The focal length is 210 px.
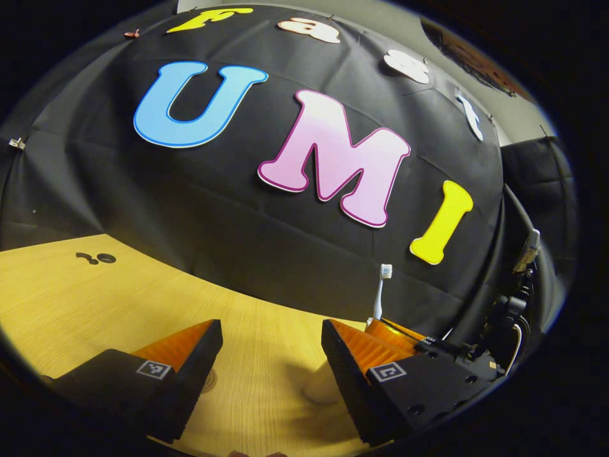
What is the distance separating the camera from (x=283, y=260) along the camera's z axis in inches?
20.06

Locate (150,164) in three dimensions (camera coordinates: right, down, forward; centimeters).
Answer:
(-37.4, -18.9, 37.3)

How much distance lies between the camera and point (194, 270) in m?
0.479

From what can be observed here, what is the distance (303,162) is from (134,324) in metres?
0.507

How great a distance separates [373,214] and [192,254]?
0.491 m

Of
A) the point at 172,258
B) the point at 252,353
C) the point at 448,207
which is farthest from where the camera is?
the point at 448,207

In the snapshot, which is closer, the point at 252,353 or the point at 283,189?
the point at 252,353

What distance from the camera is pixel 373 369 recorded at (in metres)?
0.071

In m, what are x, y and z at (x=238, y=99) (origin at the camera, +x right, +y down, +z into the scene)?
(-0.145, -0.358, 0.379)

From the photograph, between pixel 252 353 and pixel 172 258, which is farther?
pixel 172 258

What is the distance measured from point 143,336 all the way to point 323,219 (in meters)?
0.470

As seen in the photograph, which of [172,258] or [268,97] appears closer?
[268,97]

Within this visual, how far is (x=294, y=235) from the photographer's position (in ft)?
1.631

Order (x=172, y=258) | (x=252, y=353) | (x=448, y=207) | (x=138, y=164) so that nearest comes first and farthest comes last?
(x=252, y=353) → (x=138, y=164) → (x=172, y=258) → (x=448, y=207)

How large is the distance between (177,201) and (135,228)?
0.551ft

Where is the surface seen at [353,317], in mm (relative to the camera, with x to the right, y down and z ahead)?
(164, 319, 581)

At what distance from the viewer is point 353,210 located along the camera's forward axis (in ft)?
1.662

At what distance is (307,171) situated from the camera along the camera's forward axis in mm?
467

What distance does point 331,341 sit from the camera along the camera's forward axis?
12.5 centimetres

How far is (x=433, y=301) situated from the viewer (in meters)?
0.628

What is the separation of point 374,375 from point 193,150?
0.519 meters

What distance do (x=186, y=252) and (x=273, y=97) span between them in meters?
0.507

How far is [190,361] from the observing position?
0.074m
